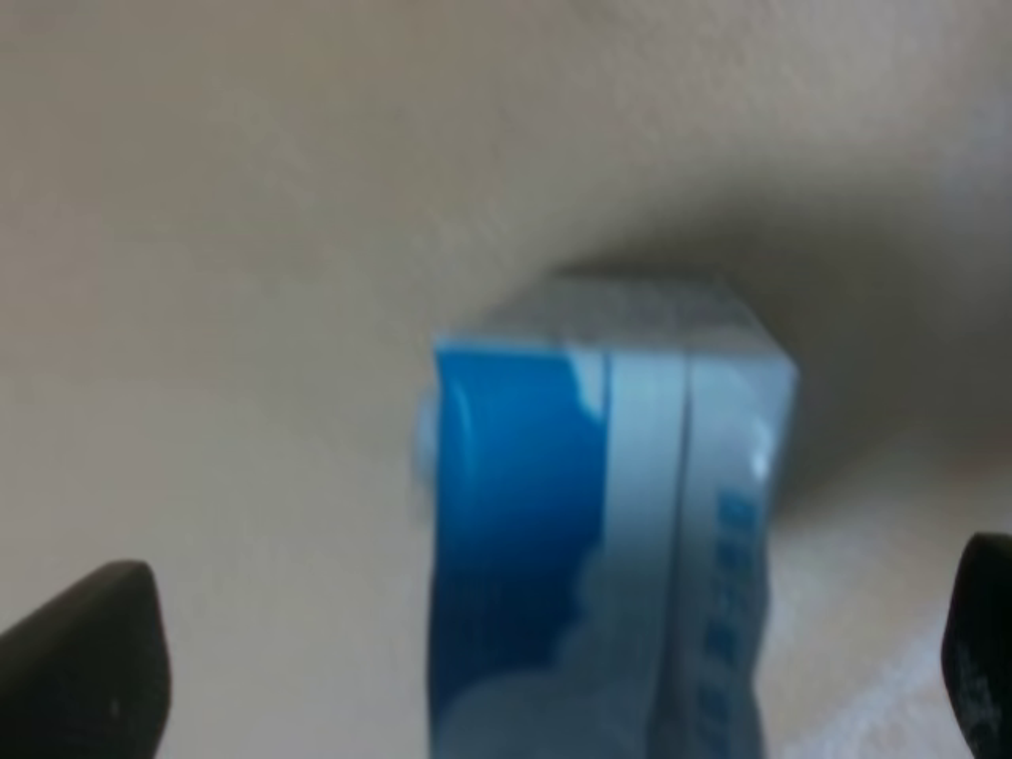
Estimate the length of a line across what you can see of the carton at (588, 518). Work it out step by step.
Actual size: about 3.8 cm
Endpoints: (435, 518), (766, 518)
Apparent size = 766 - 435 = 331 px
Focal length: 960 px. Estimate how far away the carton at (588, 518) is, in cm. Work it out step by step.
Depth = focal length * actual size / apparent size = 960 * 3.8 / 331 = 11.0 cm
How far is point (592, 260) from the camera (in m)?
0.21
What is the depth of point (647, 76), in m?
0.20
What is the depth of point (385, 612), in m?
0.23
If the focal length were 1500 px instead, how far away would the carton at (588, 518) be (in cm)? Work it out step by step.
Depth = focal length * actual size / apparent size = 1500 * 3.8 / 331 = 17.2 cm
